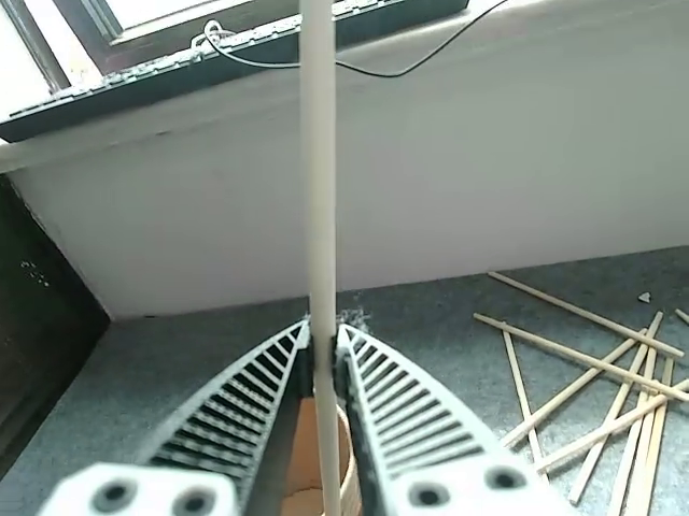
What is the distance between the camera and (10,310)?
1.750 feet

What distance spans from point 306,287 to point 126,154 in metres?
0.238

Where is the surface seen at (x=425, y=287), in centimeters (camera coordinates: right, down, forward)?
(8.9, 3.3, 53.2)

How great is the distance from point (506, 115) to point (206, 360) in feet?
1.295

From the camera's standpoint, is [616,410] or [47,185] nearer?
[616,410]

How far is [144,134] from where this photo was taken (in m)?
0.462

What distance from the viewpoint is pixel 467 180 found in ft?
1.534

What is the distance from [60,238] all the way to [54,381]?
16.6 cm

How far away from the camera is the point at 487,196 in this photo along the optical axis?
47.6cm

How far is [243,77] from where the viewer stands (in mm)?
416

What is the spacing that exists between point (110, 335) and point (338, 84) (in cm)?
44.3

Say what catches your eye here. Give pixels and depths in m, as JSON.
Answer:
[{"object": "white wall", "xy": [483, 161], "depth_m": 0.455}]

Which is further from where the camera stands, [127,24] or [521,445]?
[127,24]

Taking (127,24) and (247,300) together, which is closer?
(247,300)

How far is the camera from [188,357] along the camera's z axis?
21.70 inches

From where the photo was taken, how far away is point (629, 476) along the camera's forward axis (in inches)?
12.61

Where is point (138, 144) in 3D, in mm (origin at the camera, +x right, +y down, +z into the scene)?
(-204, -112, 483)

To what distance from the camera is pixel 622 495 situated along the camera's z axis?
313mm
